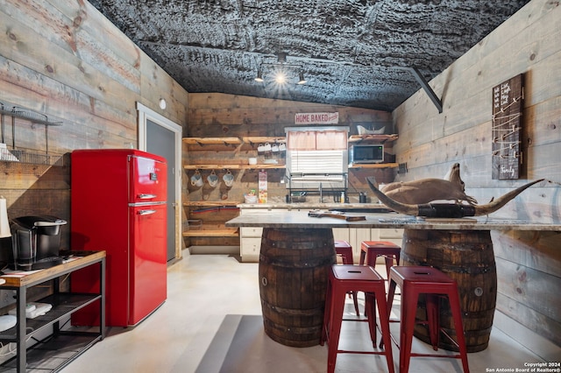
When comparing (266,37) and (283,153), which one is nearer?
(266,37)

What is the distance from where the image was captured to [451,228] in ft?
5.35

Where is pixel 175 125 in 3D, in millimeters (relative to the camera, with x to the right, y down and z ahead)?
(-1619, -941, 4145)

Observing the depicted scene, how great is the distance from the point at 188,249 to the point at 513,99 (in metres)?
4.48

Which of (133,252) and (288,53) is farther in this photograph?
(288,53)

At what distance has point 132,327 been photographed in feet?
7.11

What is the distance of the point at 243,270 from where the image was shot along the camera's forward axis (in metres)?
3.71

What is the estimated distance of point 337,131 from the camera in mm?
4594

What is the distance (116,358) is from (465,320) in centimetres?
234

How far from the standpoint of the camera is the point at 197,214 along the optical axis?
4.72 meters

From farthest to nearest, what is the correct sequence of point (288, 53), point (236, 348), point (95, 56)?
point (288, 53) > point (95, 56) > point (236, 348)

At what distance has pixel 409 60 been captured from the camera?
9.29 feet

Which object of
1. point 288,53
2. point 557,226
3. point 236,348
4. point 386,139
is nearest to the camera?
point 557,226

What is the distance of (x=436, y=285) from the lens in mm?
1499

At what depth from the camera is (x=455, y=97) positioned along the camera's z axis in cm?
268

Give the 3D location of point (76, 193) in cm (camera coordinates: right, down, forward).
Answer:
(-164, 5, 216)

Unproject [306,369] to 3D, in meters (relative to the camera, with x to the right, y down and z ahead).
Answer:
(0.16, 1.14, 1.67)

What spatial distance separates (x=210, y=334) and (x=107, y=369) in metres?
0.68

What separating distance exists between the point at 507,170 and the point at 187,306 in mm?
2966

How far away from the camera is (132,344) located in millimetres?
1956

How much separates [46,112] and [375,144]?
13.0ft

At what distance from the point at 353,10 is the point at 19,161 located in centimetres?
267

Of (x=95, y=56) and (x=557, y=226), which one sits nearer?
(x=557, y=226)
